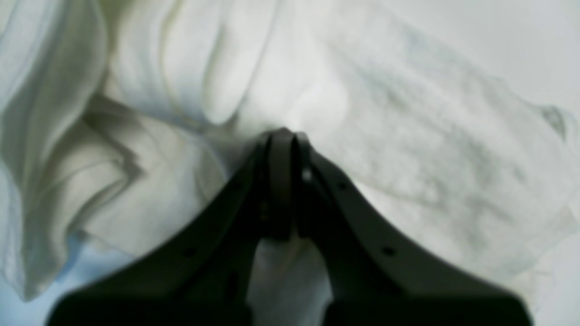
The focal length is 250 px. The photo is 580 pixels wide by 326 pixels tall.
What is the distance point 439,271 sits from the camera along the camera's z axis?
0.053 meters
